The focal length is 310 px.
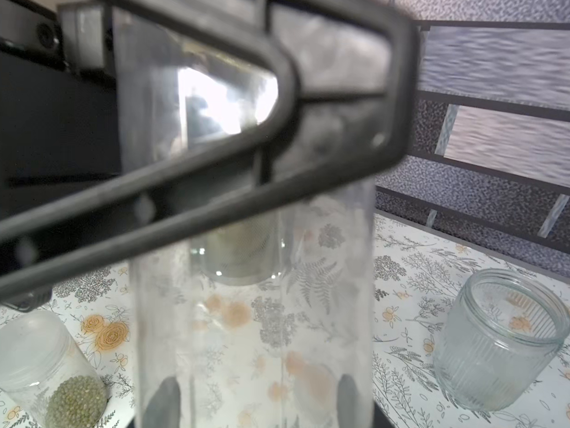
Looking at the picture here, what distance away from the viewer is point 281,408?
0.061 metres

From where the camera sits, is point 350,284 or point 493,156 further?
point 493,156

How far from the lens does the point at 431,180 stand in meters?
0.583

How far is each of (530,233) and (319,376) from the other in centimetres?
60.7

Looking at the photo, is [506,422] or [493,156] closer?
[506,422]

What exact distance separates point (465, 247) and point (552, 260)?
12.4cm

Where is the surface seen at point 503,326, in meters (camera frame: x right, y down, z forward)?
(0.188, 0.091, 0.288)

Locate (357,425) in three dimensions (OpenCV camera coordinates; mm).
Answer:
(15, 41, 66)

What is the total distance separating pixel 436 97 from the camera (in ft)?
1.707

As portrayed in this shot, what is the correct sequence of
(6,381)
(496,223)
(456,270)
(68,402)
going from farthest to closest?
1. (496,223)
2. (456,270)
3. (68,402)
4. (6,381)

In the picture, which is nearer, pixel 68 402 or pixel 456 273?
pixel 68 402

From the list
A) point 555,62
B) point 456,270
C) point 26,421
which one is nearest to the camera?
point 26,421

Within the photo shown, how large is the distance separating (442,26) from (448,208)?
0.278m

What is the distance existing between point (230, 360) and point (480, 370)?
0.334 metres

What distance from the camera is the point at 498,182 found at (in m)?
0.526

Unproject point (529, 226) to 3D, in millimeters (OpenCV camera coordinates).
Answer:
(384, 19, 531)

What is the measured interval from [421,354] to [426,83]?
0.381 metres

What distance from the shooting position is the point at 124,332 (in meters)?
0.410

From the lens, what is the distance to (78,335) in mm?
405

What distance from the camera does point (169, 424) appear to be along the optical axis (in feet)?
0.196

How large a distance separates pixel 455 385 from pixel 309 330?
0.365m

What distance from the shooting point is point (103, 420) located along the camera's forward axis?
0.326 metres

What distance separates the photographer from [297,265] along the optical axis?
61mm
